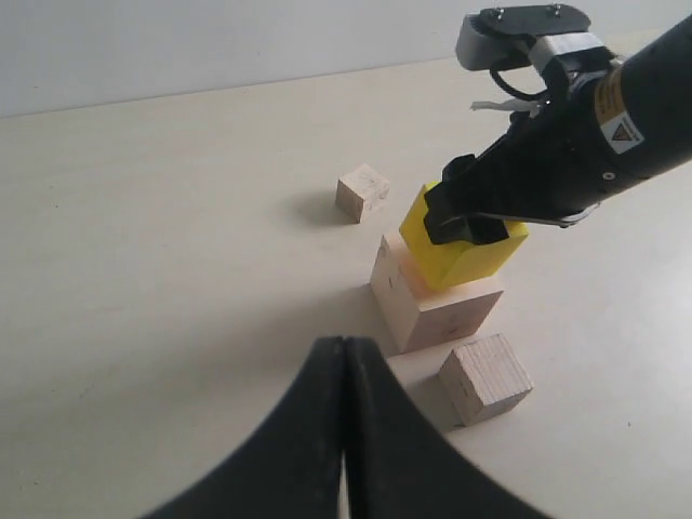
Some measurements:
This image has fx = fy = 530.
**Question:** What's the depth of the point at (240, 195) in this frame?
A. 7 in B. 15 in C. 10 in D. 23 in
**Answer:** D

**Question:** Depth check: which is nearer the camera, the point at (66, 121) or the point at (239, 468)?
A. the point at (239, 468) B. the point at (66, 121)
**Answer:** A

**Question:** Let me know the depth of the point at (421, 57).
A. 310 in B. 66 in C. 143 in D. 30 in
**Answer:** D

